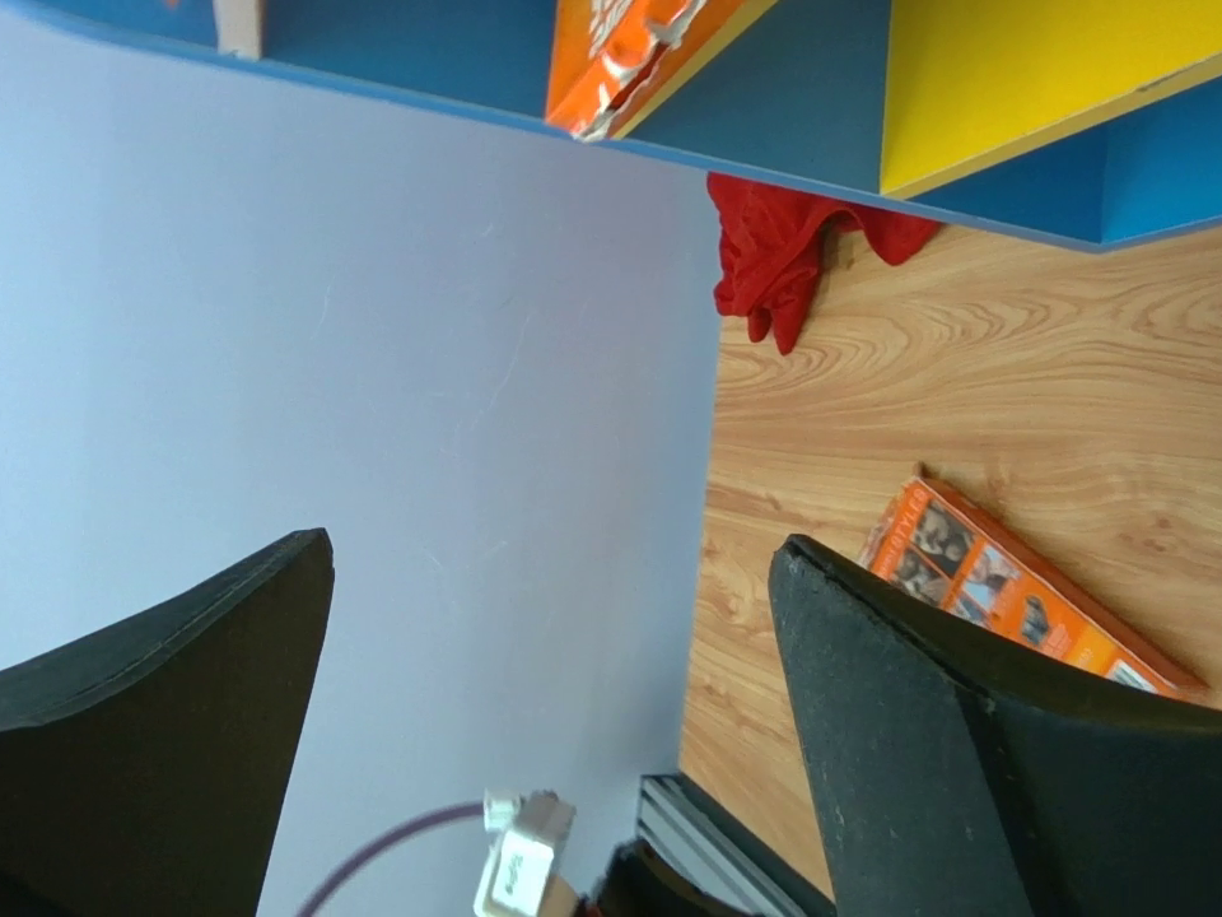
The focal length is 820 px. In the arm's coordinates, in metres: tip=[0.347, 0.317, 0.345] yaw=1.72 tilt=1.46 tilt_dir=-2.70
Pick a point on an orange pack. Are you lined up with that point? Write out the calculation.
Orange pack: pixel (941, 549)
Spot straight below the gripper: right of the picture
Offset right in the picture: about -0.209 m
Offset up in the picture: about 0.078 m
Picture right, in the arm's axes = (cos(yaw), sin(yaw)) = (cos(1.72), sin(1.72)) = (-0.149, 0.989)
Picture up, in the arm's axes = (-sin(yaw), cos(yaw)) = (-0.989, -0.149)
Move = offset right * picture right + offset up * picture up = -0.209 * (-0.149, 0.989) + 0.078 * (-0.989, -0.149) = (-0.046, -0.218) m
Target = tip + move = (0.347, 0.317) + (-0.046, -0.218) = (0.301, 0.099) m
Length of the move = sqrt((-0.046)^2 + (-0.218)^2) = 0.223 m
Lined up (within 0.02 m)? 0.223 >= 0.02, so no
